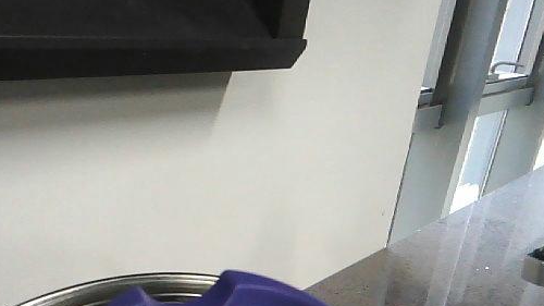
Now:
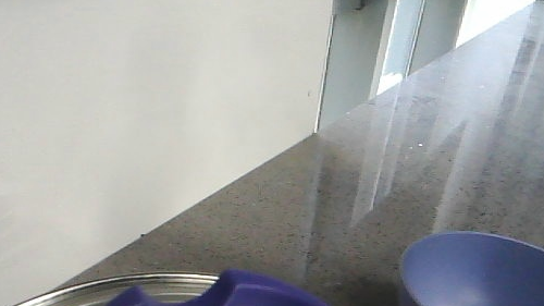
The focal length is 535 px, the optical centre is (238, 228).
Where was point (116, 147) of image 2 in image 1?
[218, 255]
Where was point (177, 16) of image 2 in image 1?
[277, 156]
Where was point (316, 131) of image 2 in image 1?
[386, 245]
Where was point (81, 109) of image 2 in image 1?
[196, 225]
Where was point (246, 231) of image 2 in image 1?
out of view
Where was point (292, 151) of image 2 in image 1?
[363, 263]
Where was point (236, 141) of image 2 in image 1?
[314, 252]
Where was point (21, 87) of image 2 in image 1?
[158, 210]
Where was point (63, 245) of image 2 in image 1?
out of view
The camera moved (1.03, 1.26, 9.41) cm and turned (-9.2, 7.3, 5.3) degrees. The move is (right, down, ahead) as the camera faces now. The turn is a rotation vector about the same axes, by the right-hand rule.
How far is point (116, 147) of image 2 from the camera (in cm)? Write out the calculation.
Match in image 1: (218, 255)
Lens distortion: small
With the camera's turn undone = (218, 255) rotated by (9.2, -7.3, -5.3) degrees = (147, 174)
Shift in x = 147 − 116 = 31 px
Pixels from centre = 147 − 238 = -91 px
Depth = (focal length × move right − pixels from centre × move ahead) ÷ shift = (535 × 1.03 − (-91) × 9.41) ÷ 31 = (551.05 − (-856.31)) ÷ 31 = 1407.36 ÷ 31 = 45.4 cm
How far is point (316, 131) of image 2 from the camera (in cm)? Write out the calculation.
Match in image 1: (386, 245)
Lens distortion: small
With the camera's turn undone = (386, 245) rotated by (9.2, -7.3, -5.3) degrees = (313, 149)
Shift in y = 149 − 131 = 18 px
Pixels from centre = 149 − 228 = -79 px
Depth = (focal length × move down − pixels from centre × move ahead) ÷ shift = (535 × 1.26 − (-79) × 9.41) ÷ 18 = (674.1 − (-743.39)) ÷ 18 = 1417.49 ÷ 18 = 78.7 cm
